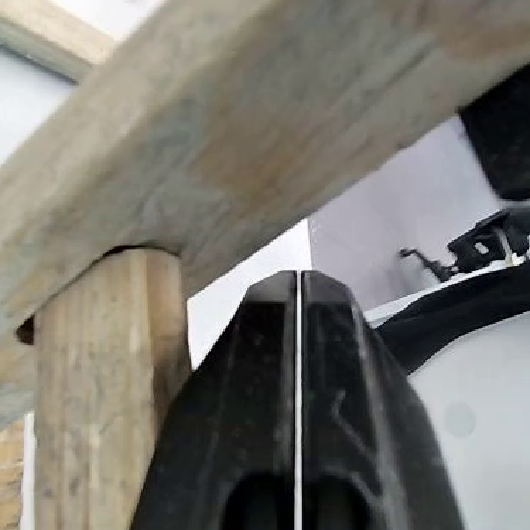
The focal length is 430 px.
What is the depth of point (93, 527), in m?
0.062
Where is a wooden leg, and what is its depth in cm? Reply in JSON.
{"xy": [110, 344], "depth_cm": 6.7}
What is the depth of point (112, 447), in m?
0.064
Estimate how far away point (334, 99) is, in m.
0.062
